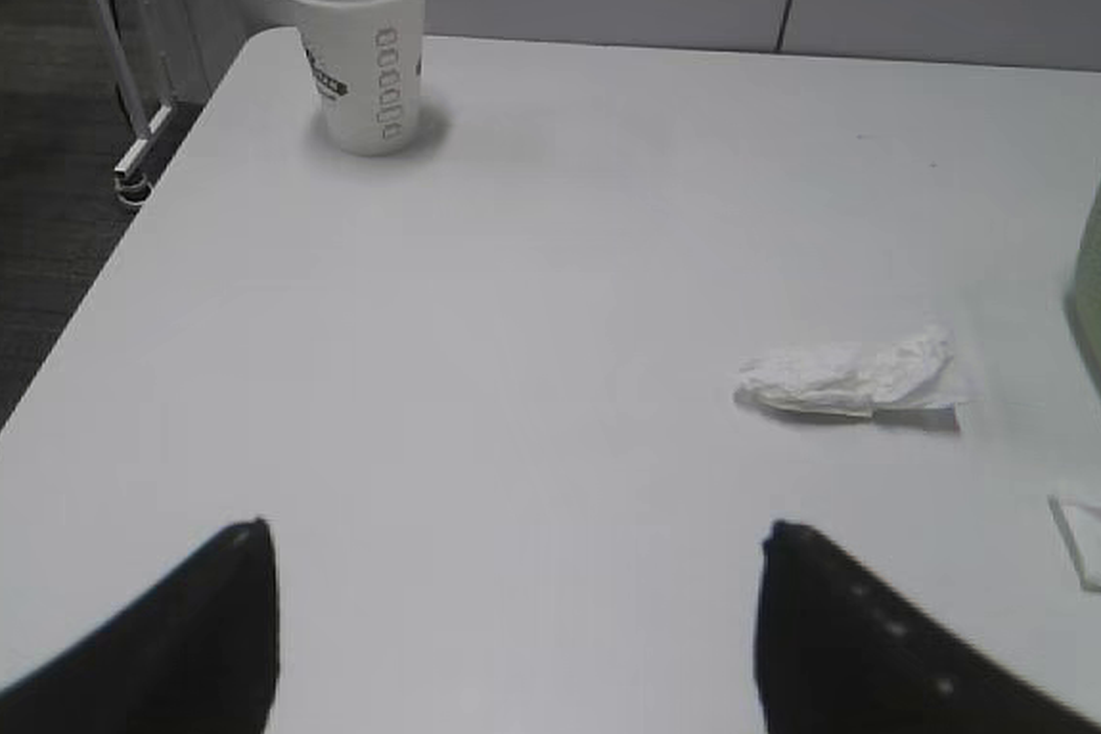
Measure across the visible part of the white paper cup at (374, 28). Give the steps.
Actual size ≈ 7.4 cm
Edges: (306, 54), (423, 11)
Size in the image = √((423 - 306)² + (54 - 11)²) = 125 px
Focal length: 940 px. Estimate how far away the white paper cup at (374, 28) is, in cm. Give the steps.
Depth = focal length · actual size / size in the image = 940 · 7.4 / 125 = 55.6 cm
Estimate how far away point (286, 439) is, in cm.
44.0
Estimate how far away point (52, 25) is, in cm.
223.0
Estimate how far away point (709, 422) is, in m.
0.449
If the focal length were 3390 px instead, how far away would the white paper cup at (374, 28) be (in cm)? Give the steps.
Depth = focal length · actual size / size in the image = 3390 · 7.4 / 125 = 200.7 cm
